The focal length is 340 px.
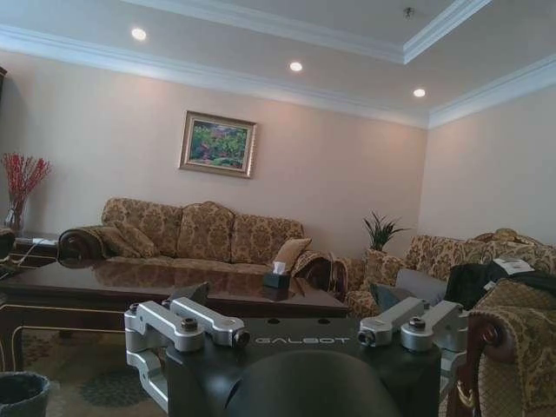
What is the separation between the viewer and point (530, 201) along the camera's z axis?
281.1 cm

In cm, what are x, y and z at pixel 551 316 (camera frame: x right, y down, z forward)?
(115.6, 44.0, 140.1)

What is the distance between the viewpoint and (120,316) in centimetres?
142.6

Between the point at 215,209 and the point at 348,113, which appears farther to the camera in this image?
the point at 348,113

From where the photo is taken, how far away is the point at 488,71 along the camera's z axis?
3107 mm

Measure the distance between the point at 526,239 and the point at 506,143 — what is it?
4.454 feet

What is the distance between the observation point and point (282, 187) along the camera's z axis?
3884mm

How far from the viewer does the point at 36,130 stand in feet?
11.057

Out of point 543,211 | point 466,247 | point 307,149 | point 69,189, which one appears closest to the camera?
point 466,247

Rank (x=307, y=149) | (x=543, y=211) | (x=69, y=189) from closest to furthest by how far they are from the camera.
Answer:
(x=543, y=211), (x=69, y=189), (x=307, y=149)

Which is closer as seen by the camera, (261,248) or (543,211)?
(543,211)

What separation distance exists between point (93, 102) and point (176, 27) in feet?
4.074

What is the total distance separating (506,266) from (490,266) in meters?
0.082

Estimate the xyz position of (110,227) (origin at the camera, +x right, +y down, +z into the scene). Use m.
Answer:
(-1.387, 0.135, 2.875)

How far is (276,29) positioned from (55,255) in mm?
2582

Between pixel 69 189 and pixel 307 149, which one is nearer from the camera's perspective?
pixel 69 189

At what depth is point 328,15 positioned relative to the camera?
2.723m

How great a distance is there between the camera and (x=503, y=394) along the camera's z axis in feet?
4.489

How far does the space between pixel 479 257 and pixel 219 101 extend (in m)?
2.915

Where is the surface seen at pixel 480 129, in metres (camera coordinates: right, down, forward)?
(2.123, -0.837, 3.449)

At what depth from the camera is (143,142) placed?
3581 mm

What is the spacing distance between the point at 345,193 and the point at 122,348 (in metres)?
2.881

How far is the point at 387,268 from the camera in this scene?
8.738ft
